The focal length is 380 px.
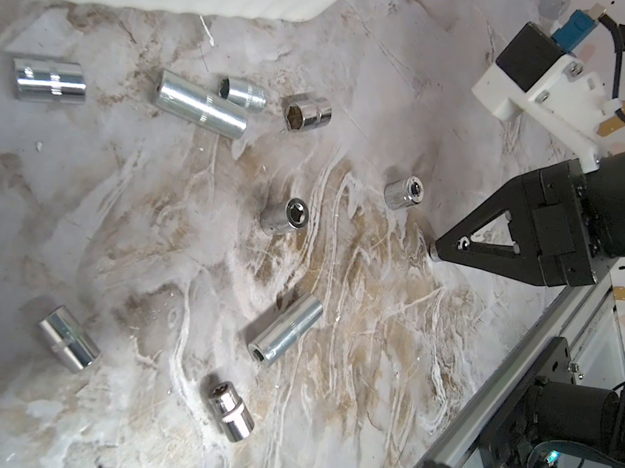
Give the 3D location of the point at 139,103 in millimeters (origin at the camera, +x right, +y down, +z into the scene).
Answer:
(-86, -60, 186)

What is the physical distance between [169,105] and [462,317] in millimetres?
292

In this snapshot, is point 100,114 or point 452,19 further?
point 452,19

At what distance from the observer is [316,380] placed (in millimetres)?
236

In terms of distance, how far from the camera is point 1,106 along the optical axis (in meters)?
0.15

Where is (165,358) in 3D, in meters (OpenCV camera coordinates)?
(-0.073, 0.058, 0.176)

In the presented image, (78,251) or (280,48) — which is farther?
(280,48)

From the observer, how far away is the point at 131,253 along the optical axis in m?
0.17

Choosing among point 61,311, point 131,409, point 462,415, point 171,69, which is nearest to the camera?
point 61,311

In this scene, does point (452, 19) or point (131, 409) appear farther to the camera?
point (452, 19)

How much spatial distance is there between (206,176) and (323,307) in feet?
0.32

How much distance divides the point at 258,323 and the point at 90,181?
0.11m

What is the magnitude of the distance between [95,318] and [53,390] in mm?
32

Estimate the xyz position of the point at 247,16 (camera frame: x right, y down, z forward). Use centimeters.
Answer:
(-3.8, -11.4, 22.3)

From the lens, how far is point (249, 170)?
224 mm

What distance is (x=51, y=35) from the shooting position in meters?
0.16

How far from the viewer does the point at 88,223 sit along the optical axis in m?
0.16

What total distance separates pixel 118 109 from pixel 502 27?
0.44m

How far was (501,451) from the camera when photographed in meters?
0.35

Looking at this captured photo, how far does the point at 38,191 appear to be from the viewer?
5.98 inches

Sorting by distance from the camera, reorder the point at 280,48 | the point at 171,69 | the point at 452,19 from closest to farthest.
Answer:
the point at 171,69 < the point at 280,48 < the point at 452,19

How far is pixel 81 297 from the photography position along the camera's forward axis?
156 millimetres

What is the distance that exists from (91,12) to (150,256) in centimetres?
11.0
